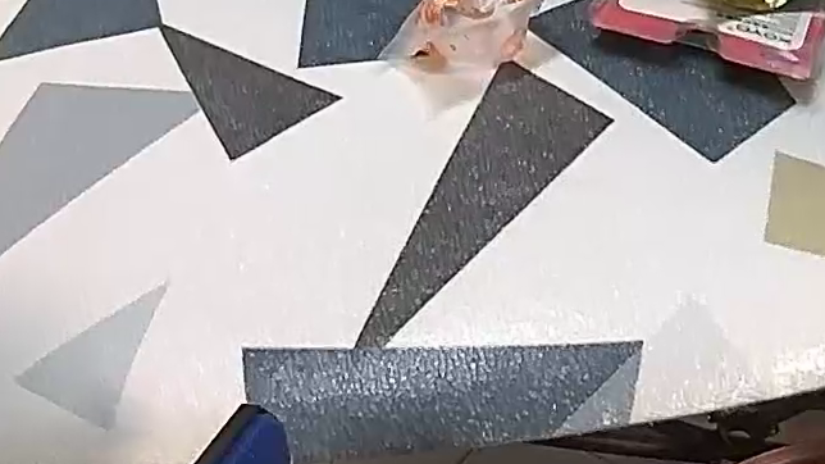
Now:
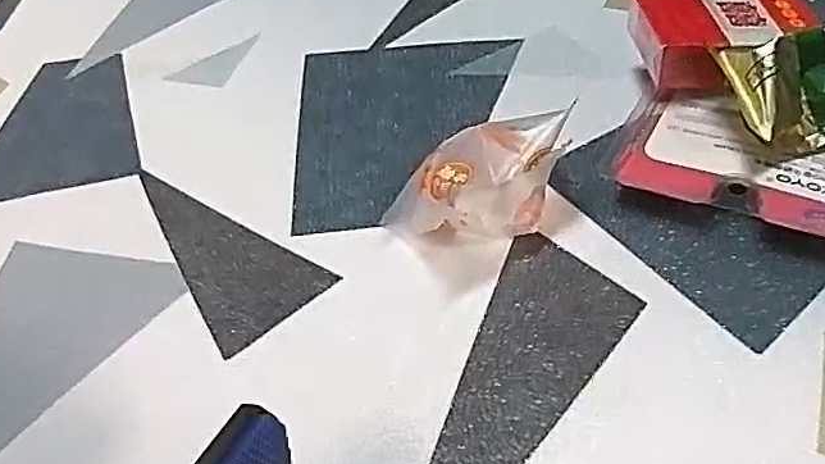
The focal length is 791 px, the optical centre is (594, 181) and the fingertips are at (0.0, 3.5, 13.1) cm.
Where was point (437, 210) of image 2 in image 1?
[429, 33]
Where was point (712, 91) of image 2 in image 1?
out of view
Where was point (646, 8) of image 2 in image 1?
out of view
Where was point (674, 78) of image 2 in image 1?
out of view
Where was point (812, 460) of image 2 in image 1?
[759, 247]
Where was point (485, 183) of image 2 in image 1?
[473, 11]
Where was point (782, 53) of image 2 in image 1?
out of view
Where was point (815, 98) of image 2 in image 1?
out of view
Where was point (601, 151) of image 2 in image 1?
[580, 6]
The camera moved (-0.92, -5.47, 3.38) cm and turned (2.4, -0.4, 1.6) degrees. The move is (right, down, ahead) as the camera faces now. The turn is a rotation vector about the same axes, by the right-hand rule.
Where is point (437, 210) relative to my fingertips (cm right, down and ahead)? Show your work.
Same point in image 1: (429, 33)
Lens distortion: small
Corrected for the turn = (429, 33) rotated by (-2.4, 0.4, -1.6) degrees = (432, 72)
Shift in y = 72 - 210 = -138 px
Pixels from centre = 72 - 181 = -109 px
Depth = (focal length · move down - pixels from centre · move ahead) / shift = (791 · (-5.47) - (-109) · 3.38) / (-138) = (-4326.77 - (-368.42)) / (-138) = -3958.35 / (-138) = 28.7 cm
Right of the camera = (x - centre x) · depth / focal length = (437 - 594) · 28.7 / 791 = -5.7 cm
Down from the camera = (y - centre y) · depth / focal length = (210 - 181) · 28.7 / 791 = 1.1 cm
From the fingertips = (right, down, depth) - fingertips = (-5.7, 1.1, 28.7) - (0.0, 3.5, 13.1) = (-5.7, -2.4, 15.6) cm
Between the fingers? no
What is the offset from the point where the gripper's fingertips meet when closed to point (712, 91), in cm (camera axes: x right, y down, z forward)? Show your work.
Same point in image 1: out of view, so can't triangulate
Estimated depth ≈ 36.2 cm
Right of the camera = (x - centre x) · depth / focal length = (712 - 594) · 36.2 / 791 = 5.4 cm
Down from the camera = (y - centre y) · depth / focal length = (91 - 181) · 36.2 / 791 = -4.1 cm
From the fingertips = (right, down, depth) - fingertips = (5.4, -4.1, 36.2) - (0.0, 3.5, 13.1) = (5.4, -7.6, 23.1) cm
Between the fingers? no
